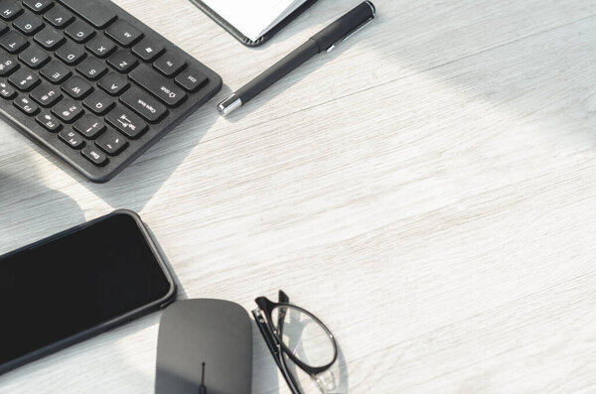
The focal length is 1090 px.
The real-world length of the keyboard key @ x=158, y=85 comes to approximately 1.4 inches.
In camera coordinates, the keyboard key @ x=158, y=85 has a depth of 27.1 inches.
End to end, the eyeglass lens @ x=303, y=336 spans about 1.8 inches.
